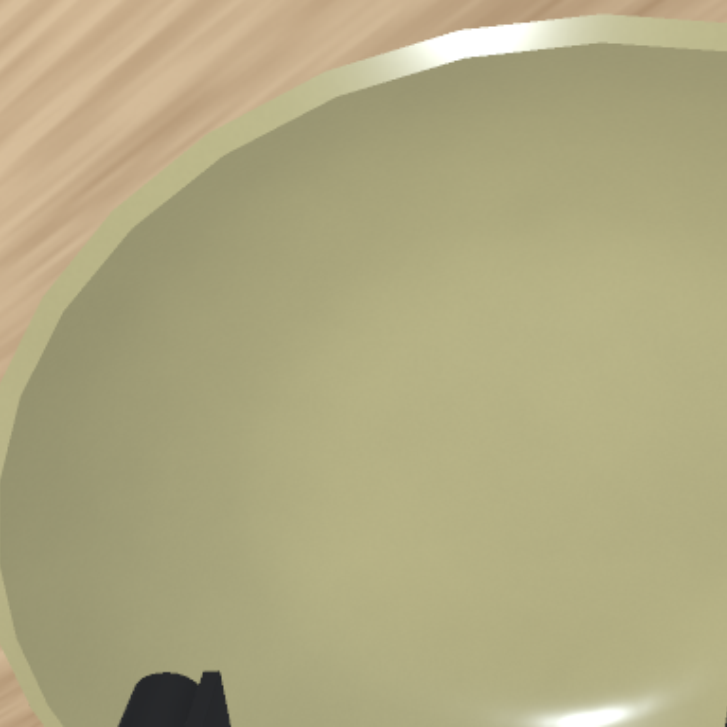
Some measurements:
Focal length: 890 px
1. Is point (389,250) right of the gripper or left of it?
left
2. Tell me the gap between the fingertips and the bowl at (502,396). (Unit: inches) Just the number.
2.2
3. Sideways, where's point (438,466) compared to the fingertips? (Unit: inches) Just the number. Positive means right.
-0.3
